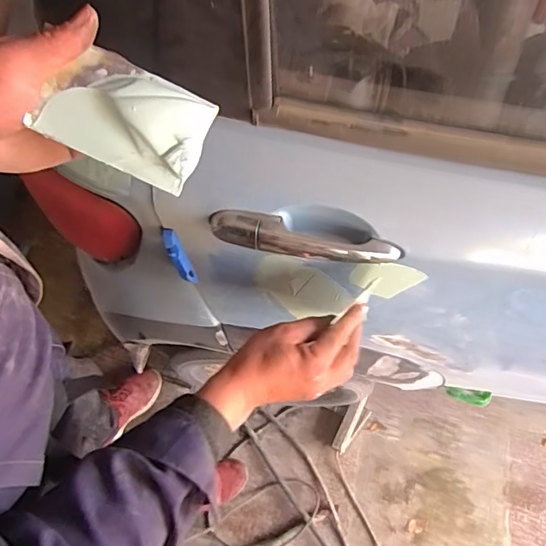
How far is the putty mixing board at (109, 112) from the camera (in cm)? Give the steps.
Edge pixels: (54, 81), (201, 155)
Real size ≈ 12.0 cm
Size in pixels = √((201 - 54)² + (155 - 81)²) = 165 px
Focal length ≈ 490 px
Depth = focal length × real size / size in pixels = 490 × 12.0 / 165 = 35.6 cm
